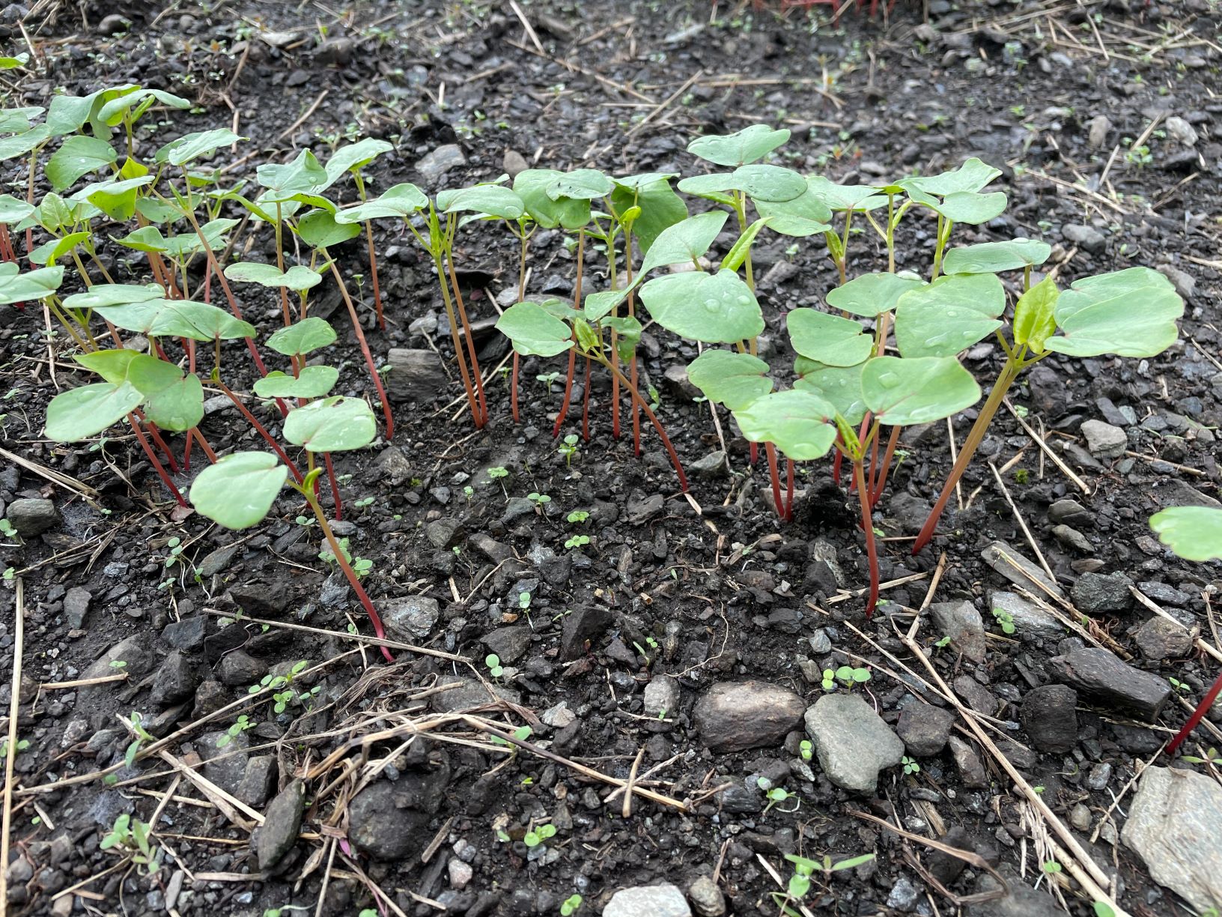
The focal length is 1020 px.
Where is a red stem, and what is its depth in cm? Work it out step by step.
Position in the image: (154, 460)
Endpoints: (127, 415), (183, 506)
Size in the image = √((183 - 127)² + (506 - 415)²) = 107 px
True size ≈ 3.4 cm
Distance from the camera = focal length · true size / size in the image = 1020 · 3.4 / 107 = 32.4 cm
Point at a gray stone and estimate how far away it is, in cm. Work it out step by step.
Position in the image: (1111, 681)
Endpoints: (1049, 659), (1166, 702)
Size in the image = √((1166 - 1049)² + (702 - 659)²) = 125 px
True size ≈ 3.2 cm
Distance from the camera = focal length · true size / size in the image = 1020 · 3.2 / 125 = 26.1 cm
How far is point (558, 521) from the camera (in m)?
0.32
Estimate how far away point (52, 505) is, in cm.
31.3
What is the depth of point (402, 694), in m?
0.27
